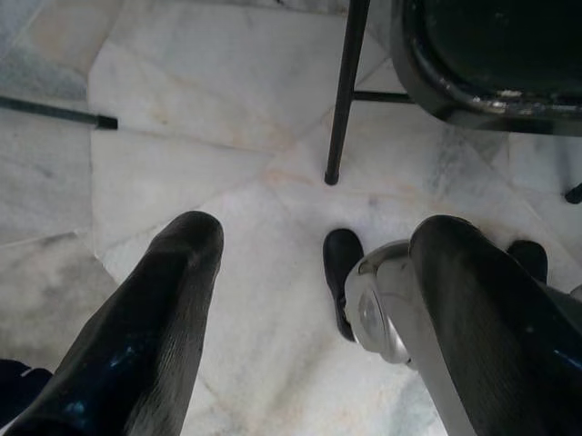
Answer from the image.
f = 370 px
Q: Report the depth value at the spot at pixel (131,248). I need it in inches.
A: Roughly 25.6 inches from the viewpoint.
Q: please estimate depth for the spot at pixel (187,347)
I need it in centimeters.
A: 7.0 centimeters.
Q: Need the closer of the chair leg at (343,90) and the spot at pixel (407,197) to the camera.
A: The chair leg at (343,90) is closest.
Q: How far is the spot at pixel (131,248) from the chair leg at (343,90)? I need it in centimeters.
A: I get 45.0 centimeters.
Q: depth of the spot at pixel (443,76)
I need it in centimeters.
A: About 24.0 centimeters.
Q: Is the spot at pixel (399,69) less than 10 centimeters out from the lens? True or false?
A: false
